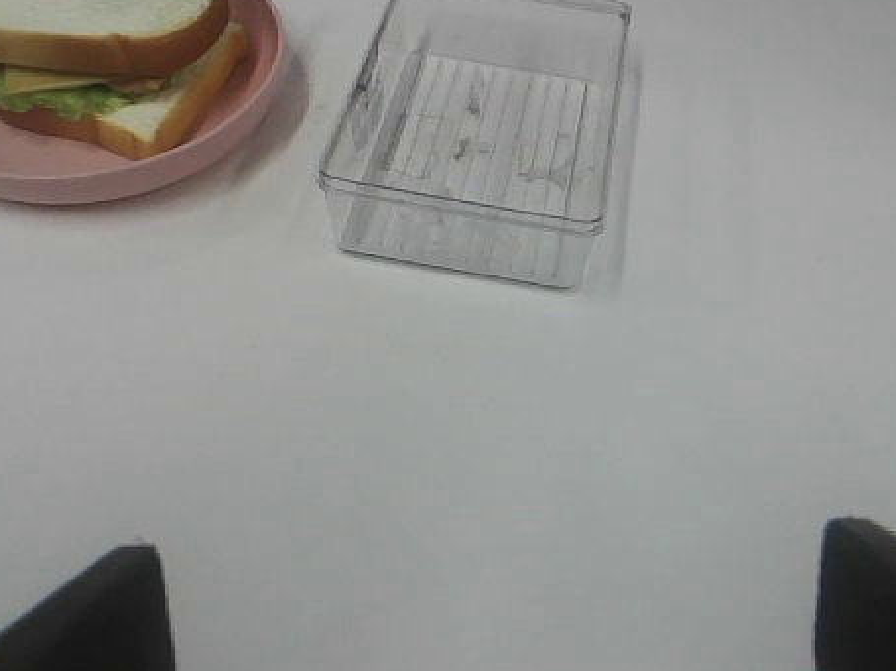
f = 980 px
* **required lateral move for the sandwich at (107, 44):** left
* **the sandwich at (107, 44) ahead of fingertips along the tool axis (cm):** 40.5
